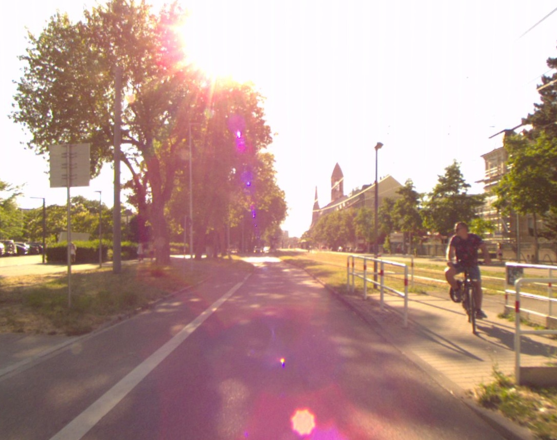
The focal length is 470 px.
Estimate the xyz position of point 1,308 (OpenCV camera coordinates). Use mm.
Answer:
(-7103, 2269, 11567)

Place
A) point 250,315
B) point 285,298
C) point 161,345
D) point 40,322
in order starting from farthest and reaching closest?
1. point 285,298
2. point 250,315
3. point 40,322
4. point 161,345

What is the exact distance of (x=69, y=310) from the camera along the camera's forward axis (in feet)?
33.7

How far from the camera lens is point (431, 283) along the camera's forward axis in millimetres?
17820

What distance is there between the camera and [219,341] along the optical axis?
8.26m

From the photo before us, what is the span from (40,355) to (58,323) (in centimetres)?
182

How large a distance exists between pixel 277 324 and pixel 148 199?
83.5ft

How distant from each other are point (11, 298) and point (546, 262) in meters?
36.2

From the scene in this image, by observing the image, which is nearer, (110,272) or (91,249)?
(110,272)

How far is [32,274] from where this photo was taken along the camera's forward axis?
2169cm

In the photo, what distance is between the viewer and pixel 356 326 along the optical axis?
9.36 m

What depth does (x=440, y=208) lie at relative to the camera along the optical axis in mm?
50832

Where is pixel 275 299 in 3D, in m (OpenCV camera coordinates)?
(-0.13, 2.50, 14.42)

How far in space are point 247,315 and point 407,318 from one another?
3.85 m

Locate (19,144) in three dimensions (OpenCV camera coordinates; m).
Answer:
(-15.49, -4.43, 27.55)

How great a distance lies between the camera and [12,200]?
6781cm

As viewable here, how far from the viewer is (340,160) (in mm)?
23468

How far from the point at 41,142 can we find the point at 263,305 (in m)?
21.5

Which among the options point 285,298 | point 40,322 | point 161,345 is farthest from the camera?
point 285,298

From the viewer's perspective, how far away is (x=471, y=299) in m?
7.90

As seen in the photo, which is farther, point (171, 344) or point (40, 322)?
point (40, 322)

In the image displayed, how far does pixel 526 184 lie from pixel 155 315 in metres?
31.1

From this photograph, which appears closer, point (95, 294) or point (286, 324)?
point (286, 324)
